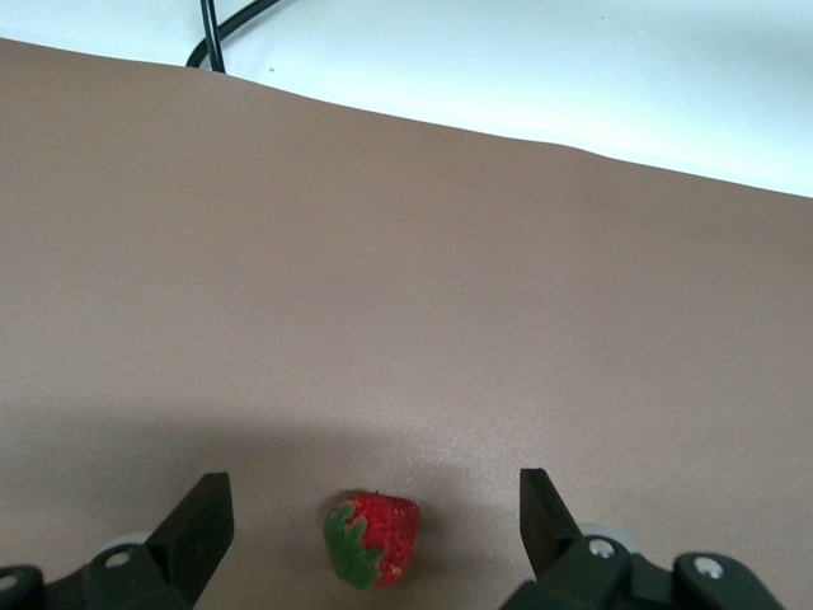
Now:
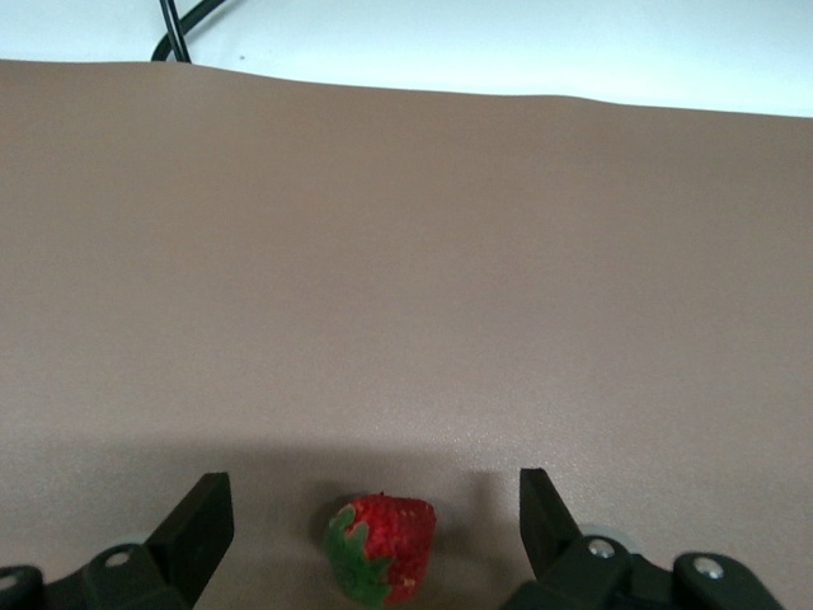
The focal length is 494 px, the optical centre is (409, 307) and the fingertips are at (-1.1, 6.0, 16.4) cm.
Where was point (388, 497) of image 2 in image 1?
[382, 496]
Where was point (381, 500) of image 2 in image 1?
[377, 499]
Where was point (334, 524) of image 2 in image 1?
[335, 516]
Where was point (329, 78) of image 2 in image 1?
[351, 99]
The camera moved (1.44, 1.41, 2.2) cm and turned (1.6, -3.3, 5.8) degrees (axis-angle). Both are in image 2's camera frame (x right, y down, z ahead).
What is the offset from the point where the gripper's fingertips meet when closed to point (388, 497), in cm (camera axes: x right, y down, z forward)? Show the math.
Same point in image 1: (382, 496)
Lens distortion: small
With the camera's turn undone = (382, 496) rotated by (-1.6, 3.3, -5.8) degrees = (430, 512)
Shift in x = 430 - 388 = 42 px
Pixels from centre = 430 - 409 = 21 px
Depth = (focal length * move right - pixels from centre * move ahead) / shift = (494 * 1.44 - 21 * 2.2) / 42 = (711.36 - 46.2) / 42 = 665.16 / 42 = 15.8 cm
Right of the camera = (x - centre x) * depth / focal length = (388 - 409) * 15.8 / 494 = -0.7 cm
Down from the camera = (y - centre y) * depth / focal length = (497 - 307) * 15.8 / 494 = 6.1 cm
Offset = (right, down, depth) - fingertips = (-0.7, 6.1, 15.8) - (-1.1, 6.0, 16.4) = (0.4, 0.1, -0.6) cm
Between the fingers? yes
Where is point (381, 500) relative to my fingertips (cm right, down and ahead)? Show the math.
Same point in image 1: (377, 499)
Lens distortion: small
With the camera's turn undone = (377, 499) rotated by (-1.6, 3.3, -5.8) degrees = (426, 516)
Shift in x = 426 - 381 = 45 px
Pixels from centre = 426 - 409 = 17 px
Depth = (focal length * move right - pixels from centre * move ahead) / shift = (494 * 1.44 - 17 * 2.2) / 45 = (711.36 - 37.4) / 45 = 673.96 / 45 = 15.0 cm
Right of the camera = (x - centre x) * depth / focal length = (381 - 409) * 15.0 / 494 = -0.9 cm
Down from the camera = (y - centre y) * depth / focal length = (500 - 307) * 15.0 / 494 = 5.9 cm
Offset = (right, down, depth) - fingertips = (-0.9, 5.9, 15.0) - (-1.1, 6.0, 16.4) = (0.2, -0.1, -1.4) cm
Between the fingers? yes
